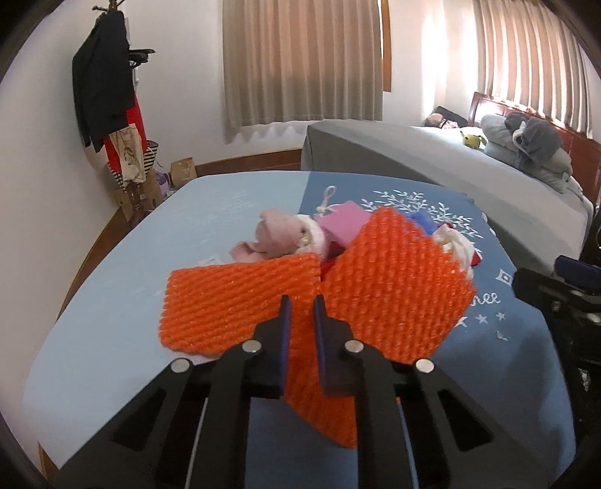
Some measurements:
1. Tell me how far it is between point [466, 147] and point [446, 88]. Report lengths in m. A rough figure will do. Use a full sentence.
The distance of point [466, 147] from point [446, 88] is about 1.8 metres.
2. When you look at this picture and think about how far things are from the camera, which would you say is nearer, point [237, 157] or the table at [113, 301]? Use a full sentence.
Looking at point [237, 157] and the table at [113, 301], what sits nearer the lens is the table at [113, 301].
